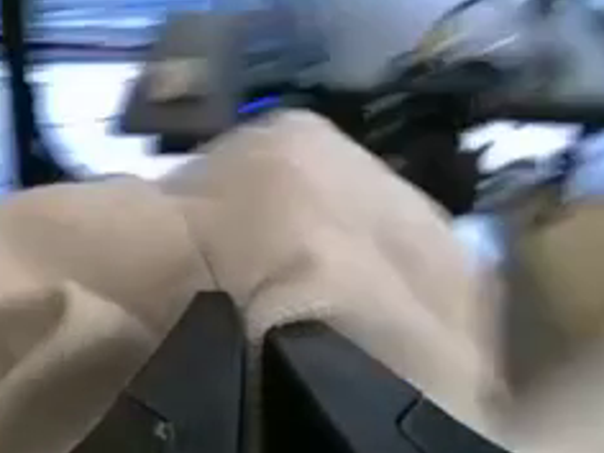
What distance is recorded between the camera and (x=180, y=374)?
0.263 ft

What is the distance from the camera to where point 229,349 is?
87mm

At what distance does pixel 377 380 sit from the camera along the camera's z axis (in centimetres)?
8.2

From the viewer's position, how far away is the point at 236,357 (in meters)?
0.086

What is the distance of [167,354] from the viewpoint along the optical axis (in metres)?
0.085

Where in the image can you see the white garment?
(244, 246)
